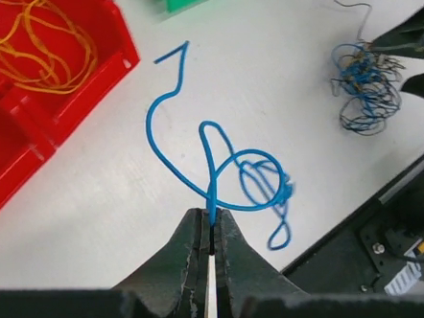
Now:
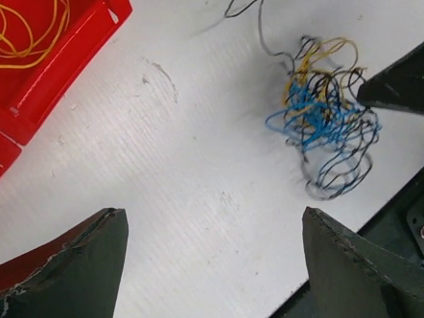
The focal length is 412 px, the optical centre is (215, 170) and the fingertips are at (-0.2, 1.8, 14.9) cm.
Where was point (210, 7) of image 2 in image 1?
[198, 62]
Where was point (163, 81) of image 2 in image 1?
[160, 113]
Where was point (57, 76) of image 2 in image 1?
[85, 100]
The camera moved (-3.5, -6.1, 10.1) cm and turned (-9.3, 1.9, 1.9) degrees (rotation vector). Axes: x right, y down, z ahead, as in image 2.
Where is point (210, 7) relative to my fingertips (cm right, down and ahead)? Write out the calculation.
Same point in image 1: (198, 62)
Lens distortion: small
Without the rotation = (198, 62) rotated by (9.3, -1.9, -1.9) degrees = (178, -13)
Shift in x = 178 − 210 = -32 px
Pixels from centre = 178 − 215 = -37 px
Depth = (focal length × move right − pixels from centre × move ahead) ÷ shift = (412 × (-3.5) − (-37) × 10.1) ÷ (-32) = (-1442 − (-373.7)) ÷ (-32) = -1068.3 ÷ (-32) = 33.4 cm
Right of the camera ≈ -0.4 cm
Down from the camera ≈ -13.4 cm
From the fingertips = (right, down, depth) − fingertips = (-0.4, -13.4, 33.4) − (-0.2, 1.8, 14.9) = (-0.2, -15.2, 18.5) cm
Between the fingers? no
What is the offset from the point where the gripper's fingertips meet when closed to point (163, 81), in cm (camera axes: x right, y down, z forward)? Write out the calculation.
Same point in image 1: (160, 113)
Lens distortion: small
Without the rotation = (160, 113) rotated by (9.3, -1.9, -1.9) degrees = (141, 44)
Shift in y = 44 − 81 = -37 px
Pixels from centre = 44 − 170 = -126 px
Depth = (focal length × move down − pixels from centre × move ahead) ÷ shift = (412 × (-6.1) − (-126) × 10.1) ÷ (-37) = (-2513.2 − (-1272.6)) ÷ (-37) = -1240.6 ÷ (-37) = 33.5 cm
Right of the camera = (x − centre x) × depth ÷ focal length = (163 − 215) × 33.5 ÷ 412 = -4.2 cm
Down from the camera = (y − centre y) × depth ÷ focal length = (81 − 170) × 33.5 ÷ 412 = -7.2 cm
From the fingertips = (right, down, depth) − fingertips = (-4.2, -7.2, 33.5) − (-0.2, 1.8, 14.9) = (-4.0, -9.0, 18.6) cm
Between the fingers? no
